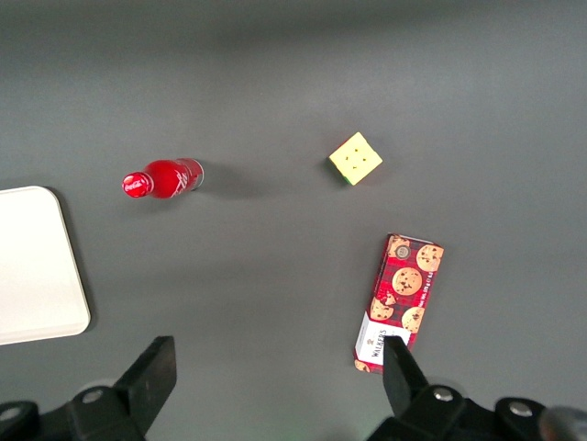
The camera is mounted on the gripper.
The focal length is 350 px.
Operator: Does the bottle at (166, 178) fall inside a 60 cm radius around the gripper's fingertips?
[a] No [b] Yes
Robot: [b] Yes
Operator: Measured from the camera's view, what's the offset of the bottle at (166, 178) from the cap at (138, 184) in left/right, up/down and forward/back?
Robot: right by 2 cm / up by 1 cm / forward by 4 cm
